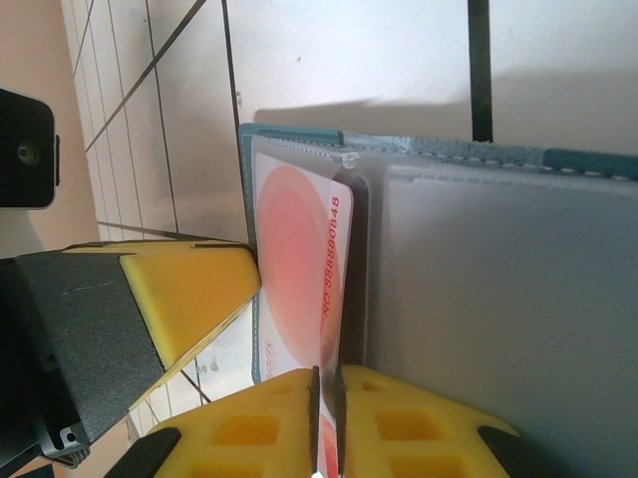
how much further back is the point at (115, 114) compared to the point at (240, 204)
a) 0.182 m
b) 0.496 m
c) 0.301 m
a) 0.182 m
Hey, which is nearer the camera, the point at (322, 251) or the point at (84, 20)?
a) the point at (84, 20)
b) the point at (322, 251)
b) the point at (322, 251)
Please tell me the depth of the point at (26, 119) as seen from the camera.
a) 0.074 m
b) 0.148 m
b) 0.148 m
Need depth of the point at (159, 335) from the camera.
a) 0.221 m
b) 0.111 m
c) 0.055 m
b) 0.111 m
How far into the scene is the point at (341, 255), counting from the camera?
a) 0.123 m
b) 0.174 m
c) 0.246 m
d) 0.086 m
d) 0.086 m
Based on this photo, what's the distance between the point at (26, 119) and the point at (84, 20)?
a) 0.324 m
b) 0.137 m
c) 0.089 m
d) 0.211 m
a) 0.324 m
